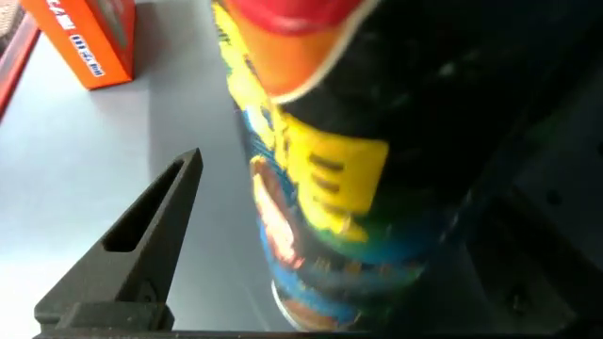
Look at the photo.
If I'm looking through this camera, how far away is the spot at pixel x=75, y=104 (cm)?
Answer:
28.8 centimeters.
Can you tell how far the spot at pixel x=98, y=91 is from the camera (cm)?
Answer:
29.9 centimeters.
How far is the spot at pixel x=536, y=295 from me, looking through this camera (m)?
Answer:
0.072 meters.
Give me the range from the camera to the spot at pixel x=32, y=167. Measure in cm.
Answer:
24.1 centimeters.
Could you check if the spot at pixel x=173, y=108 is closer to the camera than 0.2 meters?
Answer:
Nope.
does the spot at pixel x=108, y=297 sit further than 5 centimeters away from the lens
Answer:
Yep.
